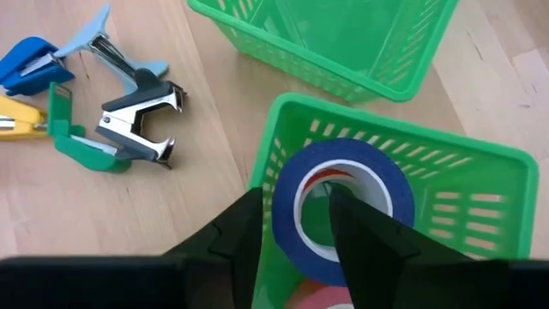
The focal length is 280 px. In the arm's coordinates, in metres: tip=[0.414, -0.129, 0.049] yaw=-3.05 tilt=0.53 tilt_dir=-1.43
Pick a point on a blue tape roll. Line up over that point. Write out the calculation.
Blue tape roll: pixel (294, 193)
Where the gripper would land: (300, 201)
Error right in the image ≈ -0.002 m
Error up in the image ≈ 0.003 m
Image right, in the arm's axes = (cos(yaw), sin(yaw)) = (cos(-3.05), sin(-3.05)) = (-0.996, -0.091)
Image up, in the arm's axes = (-sin(yaw), cos(yaw)) = (0.091, -0.996)
Move = error right × image right + error up × image up = -0.002 × (-0.996, -0.091) + 0.003 × (0.091, -0.996) = (0.002, -0.003) m
Goal = tip + move = (0.414, -0.129) + (0.002, -0.003) = (0.416, -0.132) m
Distance to move = √(0.002² + (-0.003)²) = 0.004 m
Lined up before moving (within 0.02 m)? 0.004 < 0.02, so yes
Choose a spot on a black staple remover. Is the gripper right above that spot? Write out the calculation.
Black staple remover: pixel (141, 120)
Where the gripper would land: (300, 201)
Error right in the image ≈ -0.090 m
Error up in the image ≈ 0.047 m
Image right, in the arm's axes = (cos(yaw), sin(yaw)) = (cos(-3.05), sin(-3.05)) = (-0.996, -0.091)
Image up, in the arm's axes = (-sin(yaw), cos(yaw)) = (0.091, -0.996)
Move = error right × image right + error up × image up = -0.090 × (-0.996, -0.091) + 0.047 × (0.091, -0.996) = (0.094, -0.039) m
Goal = tip + move = (0.414, -0.129) + (0.094, -0.039) = (0.508, -0.168) m
Distance to move = √(0.094² + (-0.039)²) = 0.102 m
Lined up (within 0.02 m)? 0.102 ≥ 0.02, so no
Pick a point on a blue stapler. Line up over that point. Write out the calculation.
Blue stapler: pixel (31, 59)
Where the gripper would land: (300, 201)
Error right in the image ≈ -0.158 m
Error up in the image ≈ 0.085 m
Image right, in the arm's axes = (cos(yaw), sin(yaw)) = (cos(-3.05), sin(-3.05)) = (-0.996, -0.091)
Image up, in the arm's axes = (-sin(yaw), cos(yaw)) = (0.091, -0.996)
Move = error right × image right + error up × image up = -0.158 × (-0.996, -0.091) + 0.085 × (0.091, -0.996) = (0.165, -0.070) m
Goal = tip + move = (0.414, -0.129) + (0.165, -0.070) = (0.579, -0.199) m
Distance to move = √(0.165² + (-0.070)²) = 0.179 m
Lined up before moving (within 0.02 m)? 0.179 ≥ 0.02, so no
